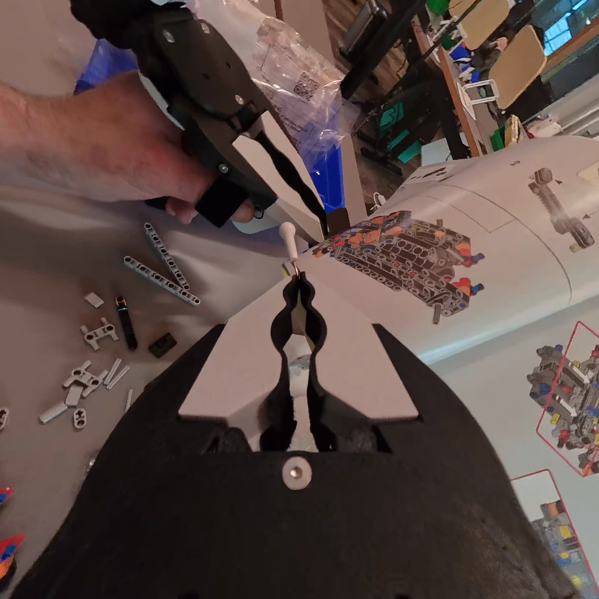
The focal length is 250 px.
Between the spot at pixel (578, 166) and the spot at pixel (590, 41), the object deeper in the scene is the spot at pixel (590, 41).
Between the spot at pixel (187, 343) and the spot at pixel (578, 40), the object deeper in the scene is the spot at pixel (578, 40).
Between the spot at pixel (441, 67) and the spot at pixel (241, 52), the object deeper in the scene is the spot at pixel (441, 67).
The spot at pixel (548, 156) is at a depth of 15.2 centimeters.
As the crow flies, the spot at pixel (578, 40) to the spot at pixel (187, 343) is 837.6 centimeters.
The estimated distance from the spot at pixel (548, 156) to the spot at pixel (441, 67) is 219.6 centimeters.
